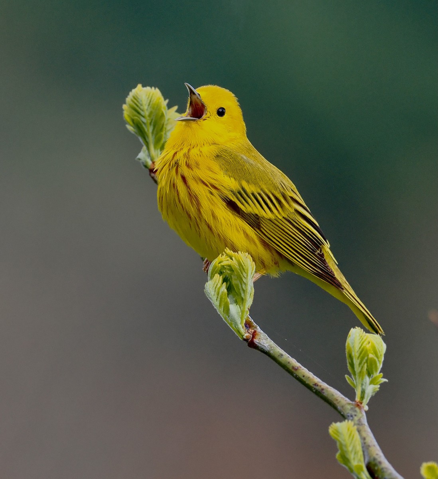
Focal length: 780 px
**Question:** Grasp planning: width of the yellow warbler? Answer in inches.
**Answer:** 1.8 in

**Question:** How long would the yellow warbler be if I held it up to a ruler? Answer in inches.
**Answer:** 4.4 in

